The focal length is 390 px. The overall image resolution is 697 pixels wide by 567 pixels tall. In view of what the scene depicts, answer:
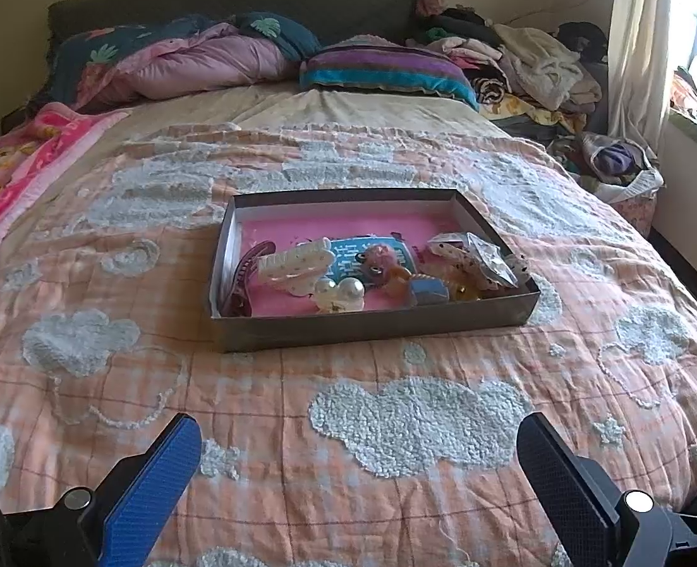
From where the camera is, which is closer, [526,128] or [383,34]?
[526,128]

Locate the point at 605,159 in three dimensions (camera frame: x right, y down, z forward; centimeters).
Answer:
(106.5, -54.1, 131.5)

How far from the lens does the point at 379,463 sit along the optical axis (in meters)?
0.250

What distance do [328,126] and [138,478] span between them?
821 millimetres

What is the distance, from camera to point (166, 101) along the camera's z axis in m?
1.144

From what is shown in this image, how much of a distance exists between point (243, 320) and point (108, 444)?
0.149 m

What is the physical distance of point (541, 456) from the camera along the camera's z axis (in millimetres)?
89

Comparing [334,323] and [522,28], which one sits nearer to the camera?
[334,323]

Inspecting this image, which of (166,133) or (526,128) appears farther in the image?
(526,128)

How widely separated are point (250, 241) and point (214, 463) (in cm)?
27.3

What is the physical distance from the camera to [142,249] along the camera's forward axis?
420 mm

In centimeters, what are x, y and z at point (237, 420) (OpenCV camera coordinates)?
(-8.2, 9.9, 26.6)

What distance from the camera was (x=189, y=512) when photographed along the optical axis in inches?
8.28

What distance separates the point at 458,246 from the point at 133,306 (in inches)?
13.36

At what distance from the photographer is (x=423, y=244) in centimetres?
45.8

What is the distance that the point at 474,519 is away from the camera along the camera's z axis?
8.59 inches

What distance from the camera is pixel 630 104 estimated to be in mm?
1386

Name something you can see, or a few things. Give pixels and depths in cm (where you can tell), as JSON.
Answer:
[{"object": "blue card", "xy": [347, 254], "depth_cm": 43.0}, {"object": "clear packet", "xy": [474, 258]}, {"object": "shallow grey box", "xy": [376, 330], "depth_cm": 32.8}]
